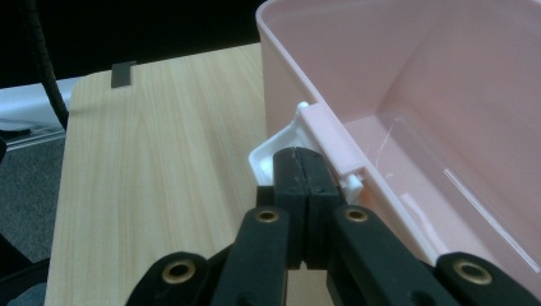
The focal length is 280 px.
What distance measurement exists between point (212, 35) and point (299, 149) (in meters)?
0.98

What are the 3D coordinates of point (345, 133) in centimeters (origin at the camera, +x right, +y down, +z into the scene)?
(2.2, -0.6, 8.1)

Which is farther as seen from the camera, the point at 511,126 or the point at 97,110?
the point at 97,110

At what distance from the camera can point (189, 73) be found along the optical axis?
324 millimetres

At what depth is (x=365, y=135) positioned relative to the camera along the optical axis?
0.27 m

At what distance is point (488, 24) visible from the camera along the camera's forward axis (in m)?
0.19

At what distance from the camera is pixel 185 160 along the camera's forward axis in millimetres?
247

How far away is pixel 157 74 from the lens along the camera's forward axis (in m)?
0.32

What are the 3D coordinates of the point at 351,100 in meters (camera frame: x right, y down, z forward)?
(0.074, -0.048, 0.251)

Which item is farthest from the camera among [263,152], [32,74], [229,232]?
[32,74]

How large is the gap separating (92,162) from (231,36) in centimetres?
83.9

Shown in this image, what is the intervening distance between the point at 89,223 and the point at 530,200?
32.0 cm

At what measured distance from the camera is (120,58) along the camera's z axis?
40.60 inches

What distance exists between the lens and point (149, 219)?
211 millimetres

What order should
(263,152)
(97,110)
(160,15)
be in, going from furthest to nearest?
(160,15)
(97,110)
(263,152)

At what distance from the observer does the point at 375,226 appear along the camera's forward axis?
6.5 cm

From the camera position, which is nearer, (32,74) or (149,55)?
(149,55)

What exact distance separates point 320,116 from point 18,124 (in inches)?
56.77

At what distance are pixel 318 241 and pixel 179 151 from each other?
0.667 feet

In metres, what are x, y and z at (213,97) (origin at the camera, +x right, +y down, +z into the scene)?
(-0.061, -0.060, 0.298)

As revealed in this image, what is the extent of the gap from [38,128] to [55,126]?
0.204 ft

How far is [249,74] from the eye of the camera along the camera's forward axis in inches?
12.71

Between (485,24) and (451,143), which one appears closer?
(485,24)
